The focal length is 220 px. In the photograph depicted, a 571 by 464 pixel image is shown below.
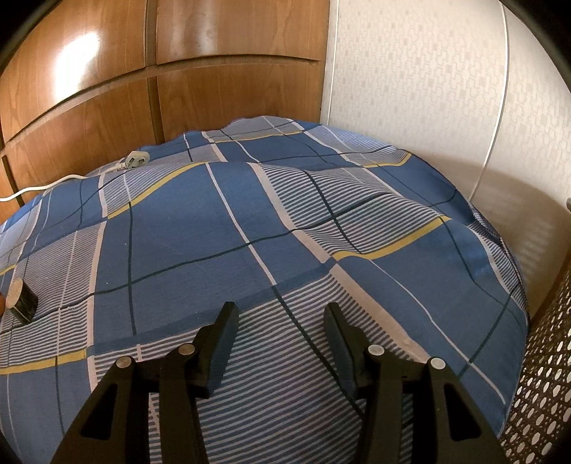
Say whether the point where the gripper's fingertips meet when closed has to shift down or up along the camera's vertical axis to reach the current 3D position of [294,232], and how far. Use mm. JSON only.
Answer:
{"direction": "up", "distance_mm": 49}

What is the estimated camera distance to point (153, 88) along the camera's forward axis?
0.27 meters

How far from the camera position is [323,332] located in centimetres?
11.1

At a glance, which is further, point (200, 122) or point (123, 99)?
point (200, 122)

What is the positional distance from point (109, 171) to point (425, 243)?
417 mm

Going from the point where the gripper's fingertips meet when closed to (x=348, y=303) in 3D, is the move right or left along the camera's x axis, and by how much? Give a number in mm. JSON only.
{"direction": "right", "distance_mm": 35}

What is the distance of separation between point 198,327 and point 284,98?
1.586 feet

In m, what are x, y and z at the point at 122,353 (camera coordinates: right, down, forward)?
(-0.090, 0.060, 0.089)

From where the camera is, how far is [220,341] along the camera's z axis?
0.08 metres

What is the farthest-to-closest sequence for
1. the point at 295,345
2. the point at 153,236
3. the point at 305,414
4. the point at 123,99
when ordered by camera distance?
the point at 123,99, the point at 153,236, the point at 295,345, the point at 305,414

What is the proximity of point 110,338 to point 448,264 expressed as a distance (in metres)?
0.25

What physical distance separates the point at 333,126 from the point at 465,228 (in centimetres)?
42.0

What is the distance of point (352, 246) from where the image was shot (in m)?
0.16

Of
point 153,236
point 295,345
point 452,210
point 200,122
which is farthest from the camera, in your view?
point 200,122

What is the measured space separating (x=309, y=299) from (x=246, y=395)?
65mm

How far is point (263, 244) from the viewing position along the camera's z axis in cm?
15.9

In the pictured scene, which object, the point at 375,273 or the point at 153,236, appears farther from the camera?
the point at 153,236

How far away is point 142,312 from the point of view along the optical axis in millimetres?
111

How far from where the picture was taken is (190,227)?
0.17 m

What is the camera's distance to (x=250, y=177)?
18.3cm

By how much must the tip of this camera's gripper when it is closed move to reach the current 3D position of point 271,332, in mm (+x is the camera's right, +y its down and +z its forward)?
(-7, 8, -18)

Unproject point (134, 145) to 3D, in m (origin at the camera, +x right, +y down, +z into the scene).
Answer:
(-0.280, -0.195, 0.316)

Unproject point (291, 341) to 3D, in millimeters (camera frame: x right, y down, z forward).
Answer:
(5, 49, 107)

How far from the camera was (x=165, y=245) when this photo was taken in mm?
153

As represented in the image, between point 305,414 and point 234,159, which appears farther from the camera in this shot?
point 234,159

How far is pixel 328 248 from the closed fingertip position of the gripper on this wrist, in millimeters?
53

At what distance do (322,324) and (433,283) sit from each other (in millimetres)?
90
